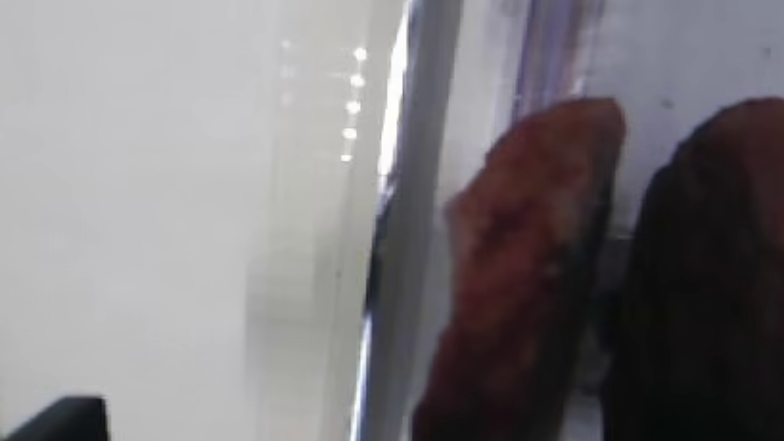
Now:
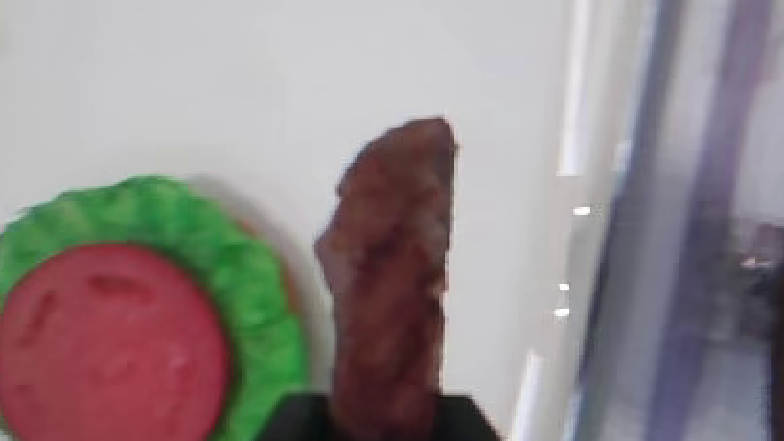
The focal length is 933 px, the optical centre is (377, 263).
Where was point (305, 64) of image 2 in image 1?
out of view
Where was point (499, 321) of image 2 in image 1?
[238, 399]
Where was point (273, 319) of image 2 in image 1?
out of view
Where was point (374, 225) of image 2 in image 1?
moved
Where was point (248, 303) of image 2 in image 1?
out of view
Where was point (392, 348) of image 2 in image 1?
moved
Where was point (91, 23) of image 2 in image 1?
out of view
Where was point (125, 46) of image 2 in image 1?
out of view
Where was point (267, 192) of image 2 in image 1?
out of view
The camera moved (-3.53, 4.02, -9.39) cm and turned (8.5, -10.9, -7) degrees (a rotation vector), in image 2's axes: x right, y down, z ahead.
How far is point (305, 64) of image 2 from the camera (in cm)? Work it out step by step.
In image 1: out of view, so can't triangulate
Estimated depth: about 30.9 cm
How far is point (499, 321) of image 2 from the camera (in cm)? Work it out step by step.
In image 1: (238, 399)
Lens distortion: small
Corrected for the turn = (238, 399) rotated by (-8.5, 10.9, 7) degrees = (390, 534)
Disparity in y = 534 - 321 = 213 px
Pixels from centre = 534 - 263 = 271 px
Depth = (focal length * move down - pixels from centre * move ahead) / disparity = (933 * 4.02 - 271 * (-9.39)) / 213 = (3750.66 - (-2544.69)) / 213 = 6295.35 / 213 = 29.6 cm
